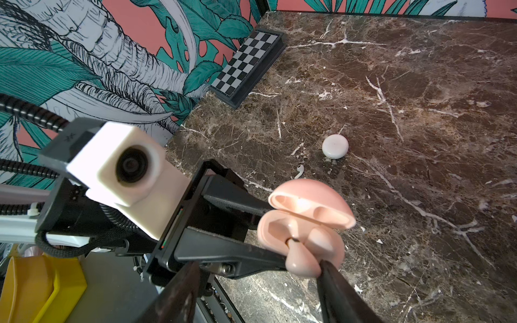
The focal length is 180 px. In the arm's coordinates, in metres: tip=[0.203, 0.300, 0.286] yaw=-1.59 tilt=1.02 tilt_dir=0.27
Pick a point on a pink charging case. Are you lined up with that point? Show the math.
Pink charging case: at (295, 230)
Spot straight below the gripper: (265, 270)
Error right in the image ≈ 0.022 m
Error up in the image ≈ 0.018 m
Image right, in the arm's axes = (cos(yaw), sin(yaw)) = (cos(-1.59), sin(-1.59)) = (-0.019, -1.000)
Image up, in the arm's axes = (-sin(yaw), cos(yaw)) = (1.000, -0.019)
Move = error right · image right + error up · image up = 0.022 · (-0.019, -1.000) + 0.018 · (1.000, -0.019) = (0.018, -0.022) m
Goal = tip + move = (0.203, 0.300) + (0.018, -0.022) = (0.221, 0.278) m
Length of the move = √(0.018² + (-0.022)²) = 0.028 m
Lined up (within 0.02 m)? 0.028 ≥ 0.02, so no
